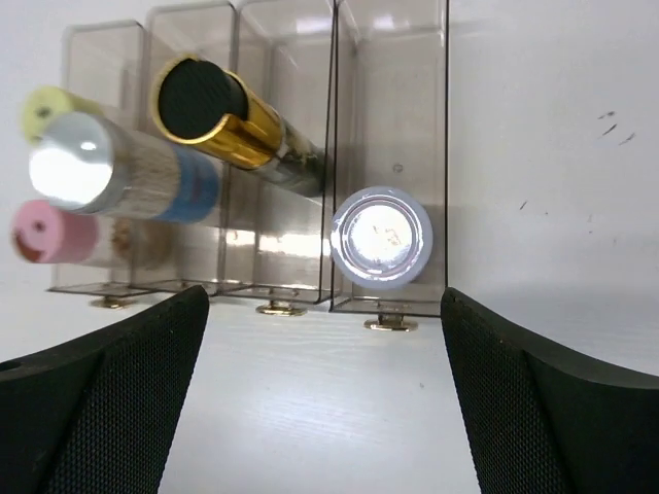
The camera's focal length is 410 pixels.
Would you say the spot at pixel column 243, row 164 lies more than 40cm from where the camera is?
No
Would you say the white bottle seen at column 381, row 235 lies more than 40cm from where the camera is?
No
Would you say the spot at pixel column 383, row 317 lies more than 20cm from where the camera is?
Yes
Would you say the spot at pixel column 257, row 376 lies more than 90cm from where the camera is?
No
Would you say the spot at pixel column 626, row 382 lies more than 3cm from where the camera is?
Yes
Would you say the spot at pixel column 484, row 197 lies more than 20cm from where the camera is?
Yes
